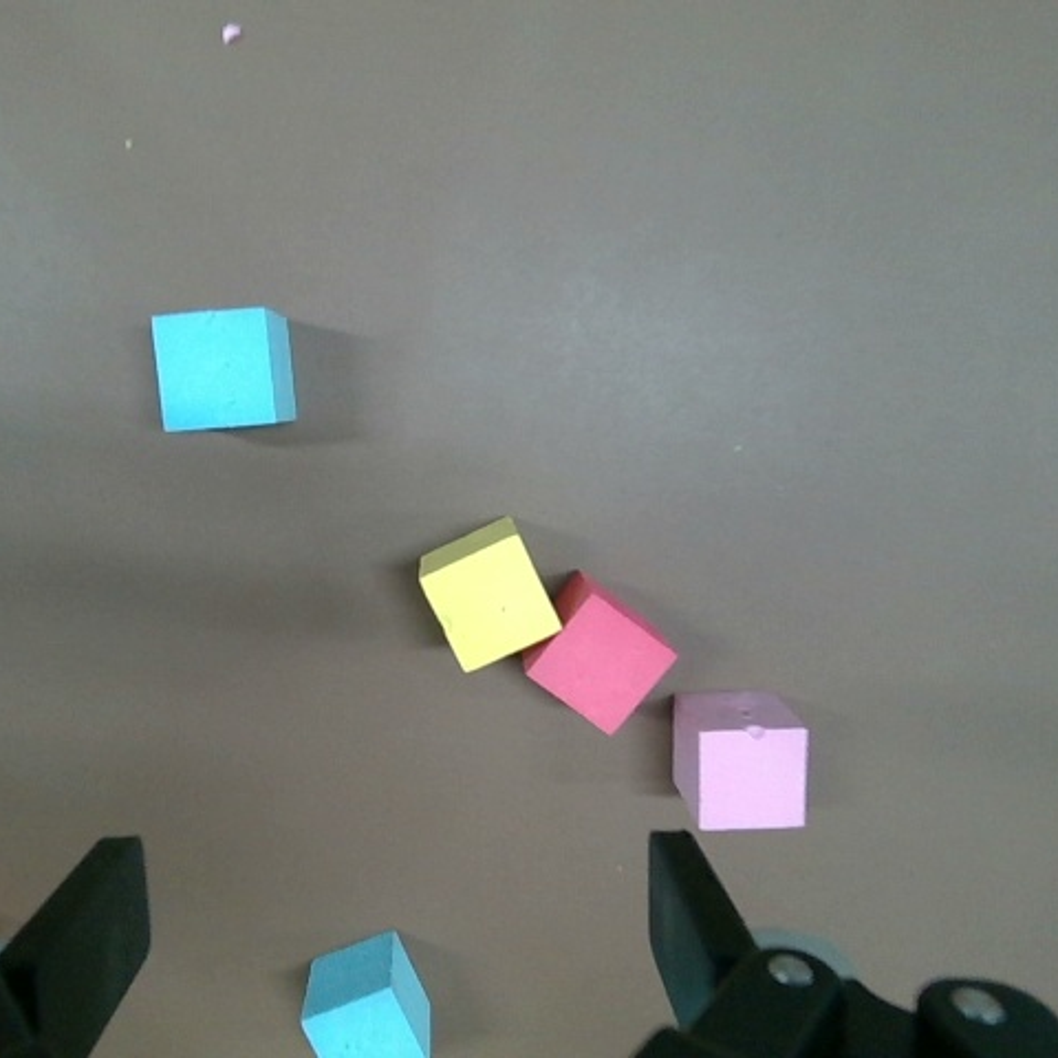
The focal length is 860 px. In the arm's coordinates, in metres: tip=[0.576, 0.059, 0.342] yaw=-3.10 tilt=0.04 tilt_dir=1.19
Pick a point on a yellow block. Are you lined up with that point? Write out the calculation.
Yellow block: pixel (483, 589)
Spot straight below the gripper: (440, 556)
Error right in the picture: about 0.023 m
Error up in the picture: about -0.015 m
Picture right, in the arm's axes = (cos(yaw), sin(yaw)) = (cos(-3.10), sin(-3.10)) = (-0.999, -0.042)
Picture up, in the arm's axes = (-sin(yaw), cos(yaw)) = (0.042, -0.999)
Move = error right * picture right + error up * picture up = 0.023 * (-0.999, -0.042) + (-0.015) * (0.042, -0.999) = (-0.024, 0.014) m
New position = tip + move = (0.576, 0.059) + (-0.024, 0.014) = (0.552, 0.073) m
Distance to move = sqrt((-0.024)^2 + 0.014^2) = 0.028 m
Lined up (within 0.02 m)? 0.028 >= 0.02, so no
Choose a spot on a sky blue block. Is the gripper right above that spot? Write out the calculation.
Sky blue block: pixel (223, 358)
Spot straight below the gripper: (440, 556)
Error right in the picture: about -0.109 m
Error up in the picture: about 0.107 m
Picture right, in the arm's axes = (cos(yaw), sin(yaw)) = (cos(-3.10), sin(-3.10)) = (-0.999, -0.042)
Picture up, in the arm's axes = (-sin(yaw), cos(yaw)) = (0.042, -0.999)
Move = error right * picture right + error up * picture up = -0.109 * (-0.999, -0.042) + 0.107 * (0.042, -0.999) = (0.113, -0.102) m
New position = tip + move = (0.576, 0.059) + (0.113, -0.102) = (0.689, -0.043) m
Distance to move = sqrt(0.113^2 + (-0.102)^2) = 0.152 m
Lined up (within 0.02 m)? 0.152 >= 0.02, so no
